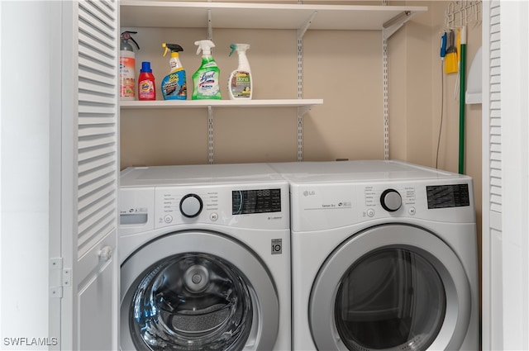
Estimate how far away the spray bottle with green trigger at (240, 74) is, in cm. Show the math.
Edge pixels: (240, 43), (240, 99)
Actual size ≈ 26.2 cm
Size in pixels = 99 - 43 = 56 px
Focal length ≈ 430 px
Distance from the camera = focal length · actual size / size in pixels = 430 · 26.2 / 56 = 201.2 cm
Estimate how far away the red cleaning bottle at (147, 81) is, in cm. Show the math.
Edge pixels: (146, 61), (146, 100)
Actual size ≈ 18.6 cm
Size in pixels = 100 - 61 = 39 px
Distance from the camera = focal length · actual size / size in pixels = 430 · 18.6 / 39 = 205.1 cm
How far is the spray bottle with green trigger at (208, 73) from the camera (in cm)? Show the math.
Edge pixels: (206, 39), (206, 99)
Actual size ≈ 27.5 cm
Size in pixels = 99 - 39 = 60 px
Distance from the camera = focal length · actual size / size in pixels = 430 · 27.5 / 60 = 197.1 cm
